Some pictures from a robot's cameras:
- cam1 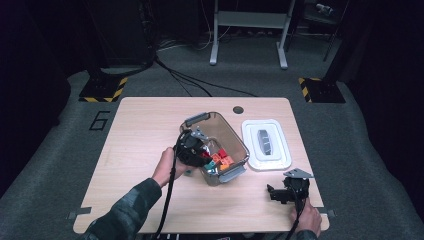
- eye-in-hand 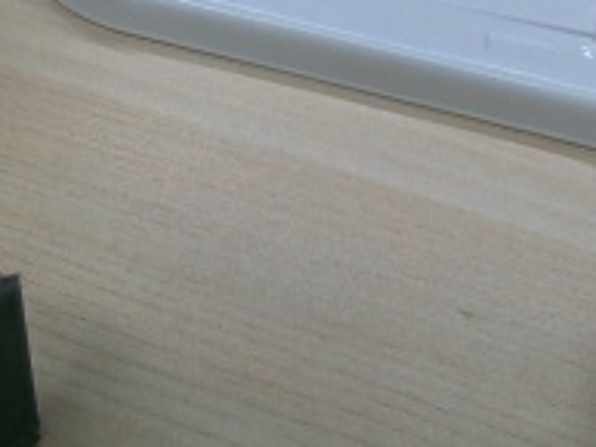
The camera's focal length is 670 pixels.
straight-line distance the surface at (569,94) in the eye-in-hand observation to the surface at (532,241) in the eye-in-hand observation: 1 inch
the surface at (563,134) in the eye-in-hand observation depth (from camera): 5 inches
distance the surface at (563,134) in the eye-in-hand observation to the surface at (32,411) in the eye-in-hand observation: 4 inches
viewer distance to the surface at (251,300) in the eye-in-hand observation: 4 inches
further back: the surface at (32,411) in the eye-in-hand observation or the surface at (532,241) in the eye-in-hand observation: the surface at (532,241) in the eye-in-hand observation
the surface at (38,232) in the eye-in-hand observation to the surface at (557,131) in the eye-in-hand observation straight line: 4 inches
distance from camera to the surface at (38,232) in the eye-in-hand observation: 4 inches
